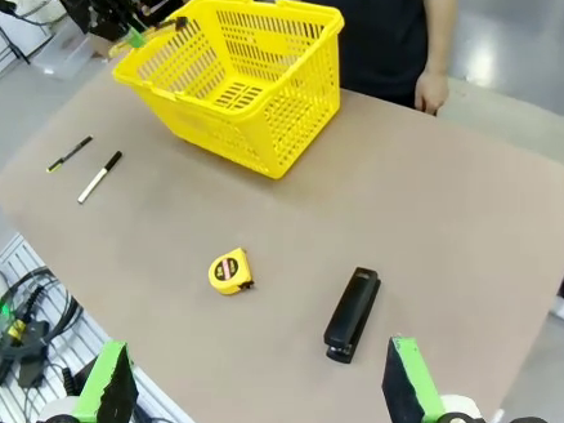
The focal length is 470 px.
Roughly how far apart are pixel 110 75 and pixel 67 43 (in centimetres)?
261.1

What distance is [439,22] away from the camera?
0.88 m

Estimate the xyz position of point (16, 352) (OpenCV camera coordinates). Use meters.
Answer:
(-0.558, 0.303, 0.847)

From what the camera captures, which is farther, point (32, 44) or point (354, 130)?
point (32, 44)

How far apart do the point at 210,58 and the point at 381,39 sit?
356 millimetres

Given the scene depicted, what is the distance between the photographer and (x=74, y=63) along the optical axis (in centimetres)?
312.5

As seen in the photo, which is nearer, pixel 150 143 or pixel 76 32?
pixel 150 143

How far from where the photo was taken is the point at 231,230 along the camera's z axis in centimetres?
73.3

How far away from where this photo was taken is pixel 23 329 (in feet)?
2.94

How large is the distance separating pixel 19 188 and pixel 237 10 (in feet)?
2.13

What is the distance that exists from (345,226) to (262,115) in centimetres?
20.0

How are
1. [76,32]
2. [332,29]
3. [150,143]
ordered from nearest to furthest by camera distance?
[332,29] < [150,143] < [76,32]

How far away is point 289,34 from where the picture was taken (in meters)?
0.77

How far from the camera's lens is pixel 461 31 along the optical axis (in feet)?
7.49

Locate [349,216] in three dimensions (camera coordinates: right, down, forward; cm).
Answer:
(10.0, 0.7, 68.5)

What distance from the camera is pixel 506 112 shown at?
74.86 inches

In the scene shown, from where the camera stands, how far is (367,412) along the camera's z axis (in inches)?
20.31

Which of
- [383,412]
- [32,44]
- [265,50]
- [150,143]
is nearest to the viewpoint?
[383,412]

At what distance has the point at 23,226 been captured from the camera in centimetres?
89.8

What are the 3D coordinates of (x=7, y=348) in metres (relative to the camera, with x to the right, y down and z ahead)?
(-0.587, 0.300, 0.856)

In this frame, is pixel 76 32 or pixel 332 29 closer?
pixel 332 29

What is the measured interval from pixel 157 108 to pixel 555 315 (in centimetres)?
133.7

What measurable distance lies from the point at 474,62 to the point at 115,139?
1858 millimetres
